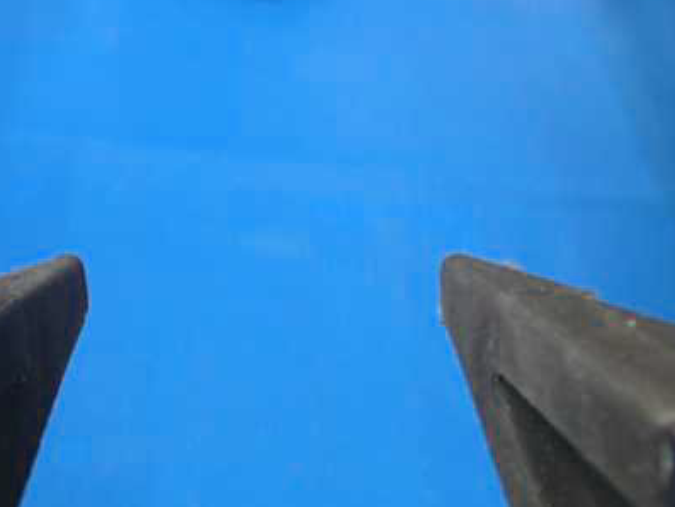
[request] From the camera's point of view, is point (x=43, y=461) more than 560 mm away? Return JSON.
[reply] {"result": false}
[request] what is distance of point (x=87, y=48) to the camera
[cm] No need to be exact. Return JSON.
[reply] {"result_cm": 63}
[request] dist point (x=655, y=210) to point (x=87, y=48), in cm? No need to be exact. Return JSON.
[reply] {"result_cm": 33}
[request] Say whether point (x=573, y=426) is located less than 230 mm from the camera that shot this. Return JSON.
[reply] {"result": true}
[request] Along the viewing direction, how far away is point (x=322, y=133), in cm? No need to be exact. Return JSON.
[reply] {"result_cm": 61}
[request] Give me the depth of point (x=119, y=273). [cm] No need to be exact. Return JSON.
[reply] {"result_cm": 51}
